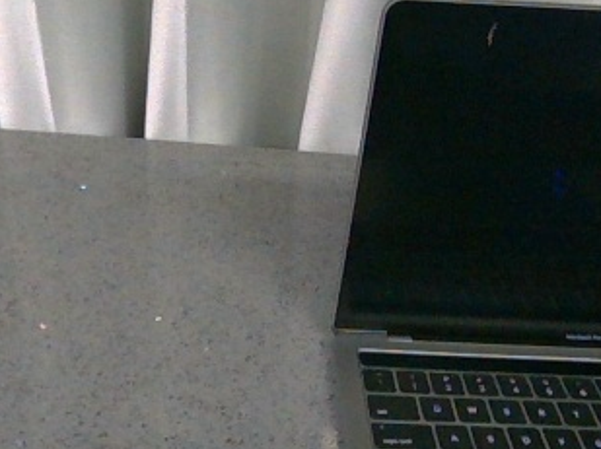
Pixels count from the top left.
Seen from the camera, pixel <72, 80> lies further off than pixel <537, 306> by about 5.3 inches.
Seen from the camera, pixel <218, 121> lies further off than pixel <12, 224> by about 4.1 inches.
From the viewpoint of this photo, pixel <170, 35> is 23.0 inches away.
